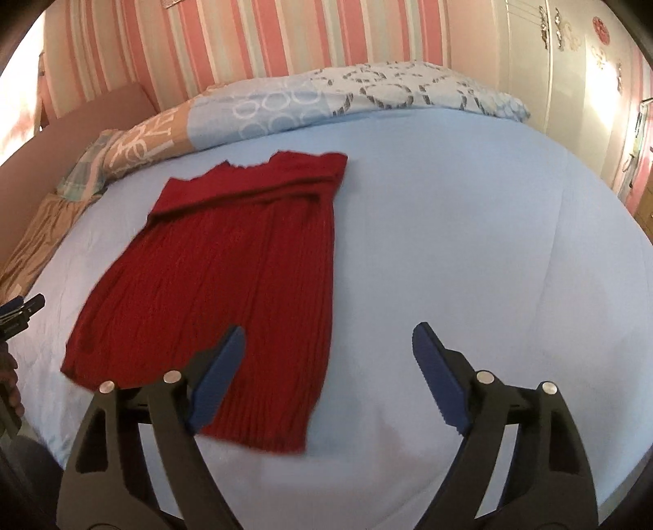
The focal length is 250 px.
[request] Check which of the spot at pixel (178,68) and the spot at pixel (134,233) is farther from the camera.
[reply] the spot at pixel (178,68)
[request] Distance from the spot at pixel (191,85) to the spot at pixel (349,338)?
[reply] 201.1 centimeters
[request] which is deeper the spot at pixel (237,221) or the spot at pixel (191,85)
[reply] the spot at pixel (191,85)
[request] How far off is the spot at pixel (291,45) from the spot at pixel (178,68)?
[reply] 85.3 centimeters
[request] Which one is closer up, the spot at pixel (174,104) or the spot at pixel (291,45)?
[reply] the spot at pixel (291,45)
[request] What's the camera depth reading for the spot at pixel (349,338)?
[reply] 22.5 centimeters
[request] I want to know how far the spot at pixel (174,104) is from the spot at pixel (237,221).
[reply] 185.6 centimeters
